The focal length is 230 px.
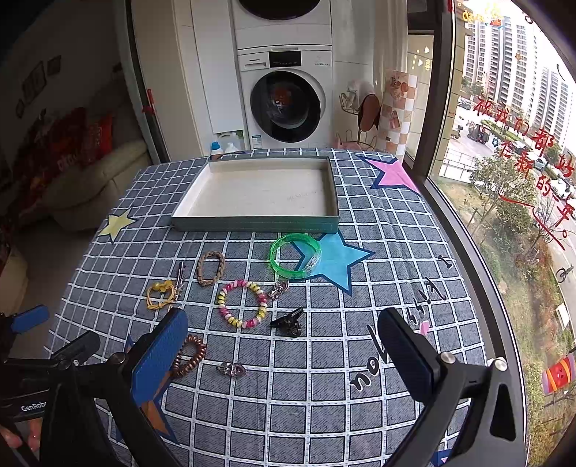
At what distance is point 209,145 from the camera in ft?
4.673

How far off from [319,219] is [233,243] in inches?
5.93

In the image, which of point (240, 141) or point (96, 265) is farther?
point (240, 141)

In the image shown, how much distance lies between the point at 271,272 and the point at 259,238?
2.92 inches

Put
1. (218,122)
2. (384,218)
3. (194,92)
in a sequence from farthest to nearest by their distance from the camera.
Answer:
(218,122), (194,92), (384,218)

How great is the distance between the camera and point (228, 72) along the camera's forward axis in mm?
1175

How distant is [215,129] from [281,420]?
1722 millimetres

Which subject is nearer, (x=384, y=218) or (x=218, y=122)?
(x=384, y=218)

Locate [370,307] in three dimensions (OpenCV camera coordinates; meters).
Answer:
(0.114, 0.101, 0.285)

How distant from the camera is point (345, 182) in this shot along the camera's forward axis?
49.1cm

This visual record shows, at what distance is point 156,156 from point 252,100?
0.755 metres

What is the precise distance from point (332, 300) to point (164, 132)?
4.466 ft

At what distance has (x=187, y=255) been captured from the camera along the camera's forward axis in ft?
1.198

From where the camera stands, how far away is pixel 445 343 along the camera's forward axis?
0.231m

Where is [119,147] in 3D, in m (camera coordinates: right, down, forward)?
(-1.036, -0.554, 1.033)

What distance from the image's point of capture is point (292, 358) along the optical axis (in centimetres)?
24.4

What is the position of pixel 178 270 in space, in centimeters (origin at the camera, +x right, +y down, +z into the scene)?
(-18.4, 6.1, 34.3)

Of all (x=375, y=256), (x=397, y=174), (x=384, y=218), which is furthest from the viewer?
(x=397, y=174)

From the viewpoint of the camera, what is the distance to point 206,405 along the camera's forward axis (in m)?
0.197

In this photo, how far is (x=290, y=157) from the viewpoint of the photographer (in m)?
0.512

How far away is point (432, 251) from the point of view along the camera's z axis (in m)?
0.345

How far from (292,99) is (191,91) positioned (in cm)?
61.3

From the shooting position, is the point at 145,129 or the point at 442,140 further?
the point at 145,129
